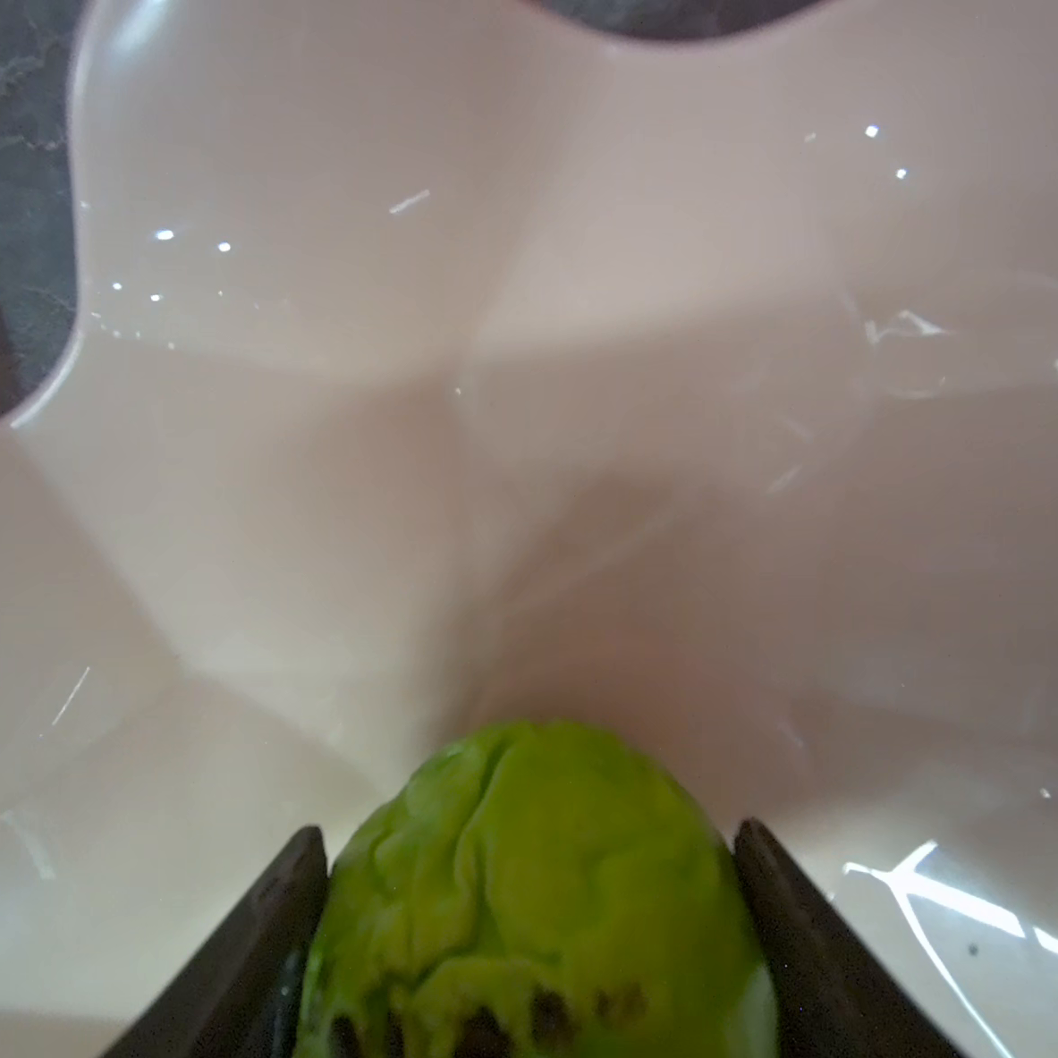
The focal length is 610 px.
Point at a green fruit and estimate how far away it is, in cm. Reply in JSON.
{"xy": [539, 936], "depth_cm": 6.6}
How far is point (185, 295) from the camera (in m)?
0.071
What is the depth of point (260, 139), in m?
0.060
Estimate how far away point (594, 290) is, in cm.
7.2
